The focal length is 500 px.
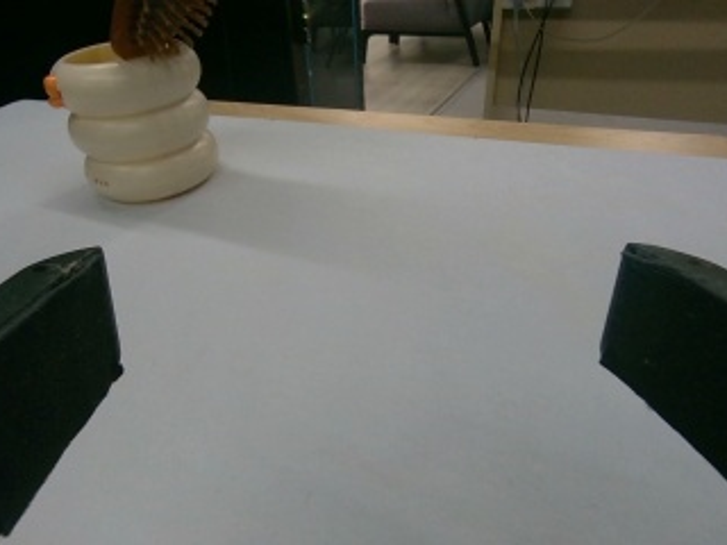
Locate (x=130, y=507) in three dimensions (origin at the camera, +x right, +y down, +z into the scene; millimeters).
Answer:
(-81, 82, 166)

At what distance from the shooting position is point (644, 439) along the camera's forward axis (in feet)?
0.597

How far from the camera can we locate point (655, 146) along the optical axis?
0.436m

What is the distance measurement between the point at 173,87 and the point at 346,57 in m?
1.792

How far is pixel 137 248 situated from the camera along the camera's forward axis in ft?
1.002

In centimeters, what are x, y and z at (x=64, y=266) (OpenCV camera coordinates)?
(-4.8, -0.1, 7.5)

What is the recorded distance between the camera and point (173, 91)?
32.7cm

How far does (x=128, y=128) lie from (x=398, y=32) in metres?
3.395

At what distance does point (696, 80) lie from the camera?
50.55 inches

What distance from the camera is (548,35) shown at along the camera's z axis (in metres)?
1.374

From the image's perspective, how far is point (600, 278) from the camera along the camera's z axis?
0.846 feet

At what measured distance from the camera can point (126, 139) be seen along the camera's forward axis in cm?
32.5

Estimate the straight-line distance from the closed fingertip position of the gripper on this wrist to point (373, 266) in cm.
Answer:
16.4

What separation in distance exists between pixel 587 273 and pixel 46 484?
259 millimetres

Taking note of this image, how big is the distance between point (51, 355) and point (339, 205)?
0.277 m

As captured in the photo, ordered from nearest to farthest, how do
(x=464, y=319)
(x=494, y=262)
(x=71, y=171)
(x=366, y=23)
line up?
(x=464, y=319), (x=494, y=262), (x=71, y=171), (x=366, y=23)

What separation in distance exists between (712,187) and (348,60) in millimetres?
1882

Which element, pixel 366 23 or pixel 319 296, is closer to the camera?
pixel 319 296

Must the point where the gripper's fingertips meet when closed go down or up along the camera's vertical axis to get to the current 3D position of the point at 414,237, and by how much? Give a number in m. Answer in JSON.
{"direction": "up", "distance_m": 0.027}

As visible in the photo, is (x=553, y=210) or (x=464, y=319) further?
(x=553, y=210)

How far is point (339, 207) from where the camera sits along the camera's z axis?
1.093 ft

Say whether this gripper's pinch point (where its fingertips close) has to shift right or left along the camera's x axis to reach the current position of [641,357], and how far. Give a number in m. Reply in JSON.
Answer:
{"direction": "right", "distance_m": 0.048}

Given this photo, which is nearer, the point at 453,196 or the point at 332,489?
the point at 332,489

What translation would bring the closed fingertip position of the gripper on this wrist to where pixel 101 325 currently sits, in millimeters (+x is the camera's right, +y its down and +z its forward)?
(-45, 3, -32)

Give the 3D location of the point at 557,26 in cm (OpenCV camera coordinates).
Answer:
(51.6, -65.8, 135.3)

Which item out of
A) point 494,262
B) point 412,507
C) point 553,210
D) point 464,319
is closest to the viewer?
point 412,507

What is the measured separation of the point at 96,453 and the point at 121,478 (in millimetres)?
18
